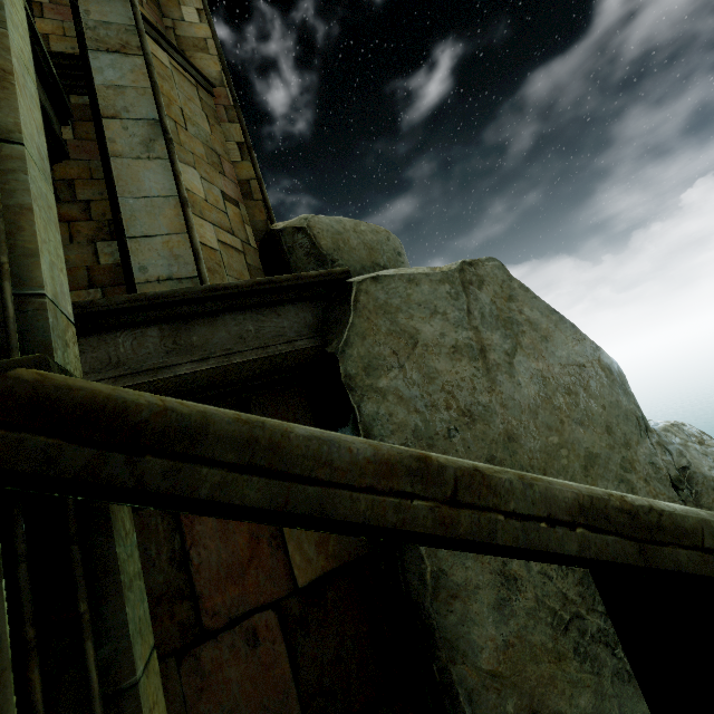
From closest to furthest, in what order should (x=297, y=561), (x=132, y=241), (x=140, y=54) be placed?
1. (x=297, y=561)
2. (x=132, y=241)
3. (x=140, y=54)

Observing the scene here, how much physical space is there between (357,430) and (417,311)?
4.58 ft

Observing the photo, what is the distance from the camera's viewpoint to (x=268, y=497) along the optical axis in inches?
32.1

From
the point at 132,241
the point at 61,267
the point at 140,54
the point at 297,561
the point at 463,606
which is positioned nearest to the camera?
the point at 61,267

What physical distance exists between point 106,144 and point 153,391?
3152mm

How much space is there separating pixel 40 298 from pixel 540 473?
12.9 ft

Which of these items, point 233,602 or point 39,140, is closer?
point 39,140

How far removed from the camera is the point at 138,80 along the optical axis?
4.63 meters

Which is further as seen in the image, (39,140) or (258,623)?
(258,623)

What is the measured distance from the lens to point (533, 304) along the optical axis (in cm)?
440

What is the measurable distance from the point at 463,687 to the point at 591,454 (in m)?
2.51

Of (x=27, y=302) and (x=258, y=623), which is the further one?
(x=258, y=623)

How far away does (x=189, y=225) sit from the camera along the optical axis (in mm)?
4176

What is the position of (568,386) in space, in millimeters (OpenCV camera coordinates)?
(2399, 335, 4051)

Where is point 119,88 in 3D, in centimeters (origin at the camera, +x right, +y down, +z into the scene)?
(-299, -339, 451)

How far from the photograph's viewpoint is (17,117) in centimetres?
125

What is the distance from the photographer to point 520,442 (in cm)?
358

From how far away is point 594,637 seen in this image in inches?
127

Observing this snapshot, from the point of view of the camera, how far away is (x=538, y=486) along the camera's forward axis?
1.05 meters

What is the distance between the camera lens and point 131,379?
3.33m

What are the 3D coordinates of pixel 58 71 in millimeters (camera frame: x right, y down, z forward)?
(-3925, -3749, 4695)

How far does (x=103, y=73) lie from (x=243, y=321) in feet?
12.4

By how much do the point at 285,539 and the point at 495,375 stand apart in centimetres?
266
